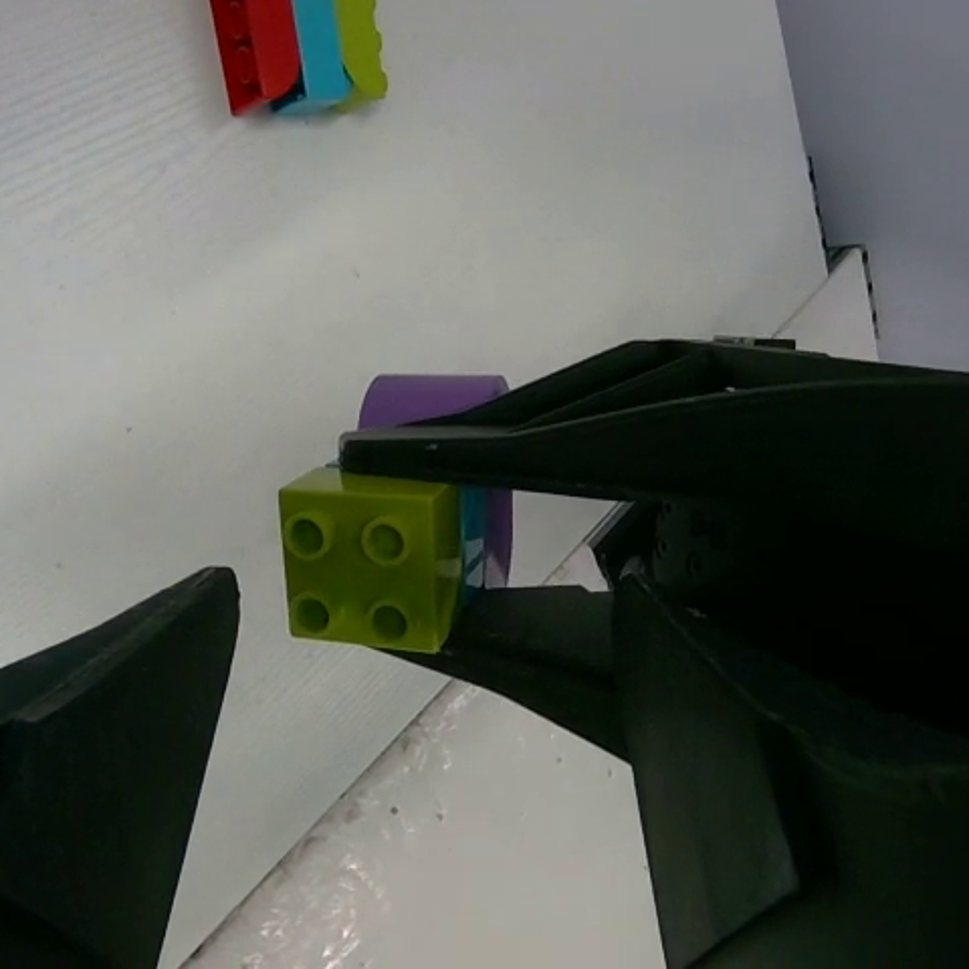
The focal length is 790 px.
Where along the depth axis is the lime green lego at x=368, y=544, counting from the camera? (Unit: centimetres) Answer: I'd estimate 14.7 cm.
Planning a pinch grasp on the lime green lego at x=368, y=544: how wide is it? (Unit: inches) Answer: Approximately 1.4 in.
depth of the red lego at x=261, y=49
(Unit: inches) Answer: I'd estimate 11.6 in.
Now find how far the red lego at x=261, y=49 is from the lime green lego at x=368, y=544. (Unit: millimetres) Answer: Roughly 236 mm in a straight line.
